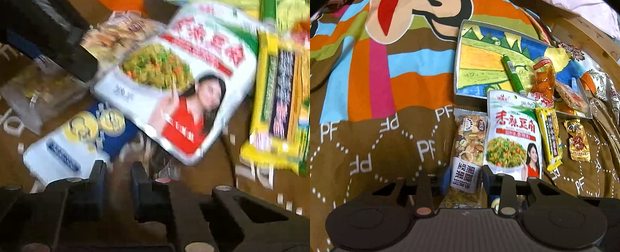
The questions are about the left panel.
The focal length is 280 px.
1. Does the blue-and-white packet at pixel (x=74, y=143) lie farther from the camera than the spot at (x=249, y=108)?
nope
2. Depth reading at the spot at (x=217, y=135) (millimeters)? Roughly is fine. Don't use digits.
one hundred eighty-two millimetres
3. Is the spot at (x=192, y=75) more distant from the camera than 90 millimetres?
yep
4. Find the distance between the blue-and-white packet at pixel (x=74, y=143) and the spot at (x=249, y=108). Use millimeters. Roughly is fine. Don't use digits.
one hundred twenty-seven millimetres
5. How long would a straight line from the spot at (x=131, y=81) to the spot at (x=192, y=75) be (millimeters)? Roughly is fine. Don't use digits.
forty-four millimetres
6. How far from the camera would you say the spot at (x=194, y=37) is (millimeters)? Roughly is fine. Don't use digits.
two hundred twelve millimetres
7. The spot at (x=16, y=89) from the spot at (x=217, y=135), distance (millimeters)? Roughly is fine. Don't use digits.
one hundred forty-three millimetres
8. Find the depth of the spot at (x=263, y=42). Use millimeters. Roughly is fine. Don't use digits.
two hundred five millimetres
